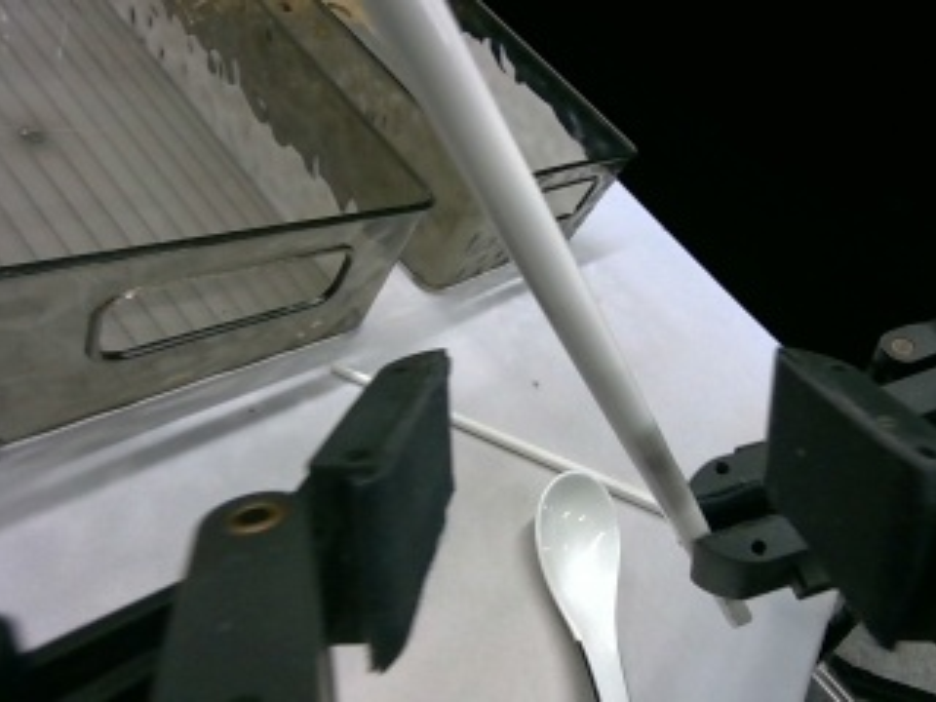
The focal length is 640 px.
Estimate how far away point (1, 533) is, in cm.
17.1
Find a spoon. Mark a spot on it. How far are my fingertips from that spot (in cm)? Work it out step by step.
Where the fingertips would meet: at (615, 393), depth ~ 11.4 cm
Spoon: at (577, 519), depth ~ 26.7 cm
Ahead = object depth - fingertip depth = 26.7 - 11.4 = 15.3 cm
Right of the fingertips ~ -0.3 cm
Down from the fingertips ~ 6.3 cm
Total distance = sqrt(ahead**2 + right**2 + down**2) = sqrt(15.3**2 + (-0.3)**2 + 6.3**2) = 16.5 cm
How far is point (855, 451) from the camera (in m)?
0.075
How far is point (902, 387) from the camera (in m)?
0.147
